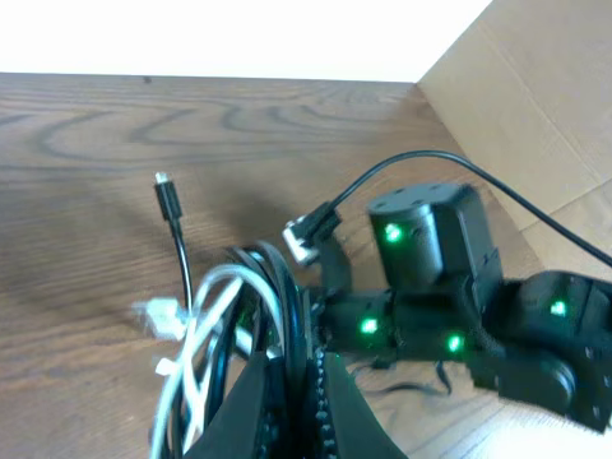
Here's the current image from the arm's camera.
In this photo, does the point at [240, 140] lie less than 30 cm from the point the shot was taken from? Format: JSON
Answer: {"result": false}
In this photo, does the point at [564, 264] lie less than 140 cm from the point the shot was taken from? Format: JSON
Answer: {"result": true}
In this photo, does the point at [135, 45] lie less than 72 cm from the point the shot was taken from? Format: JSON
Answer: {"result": true}
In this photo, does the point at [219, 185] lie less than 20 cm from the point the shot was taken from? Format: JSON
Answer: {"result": false}
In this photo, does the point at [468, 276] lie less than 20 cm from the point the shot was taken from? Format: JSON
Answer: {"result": false}
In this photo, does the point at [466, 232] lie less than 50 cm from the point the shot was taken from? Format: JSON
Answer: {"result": true}
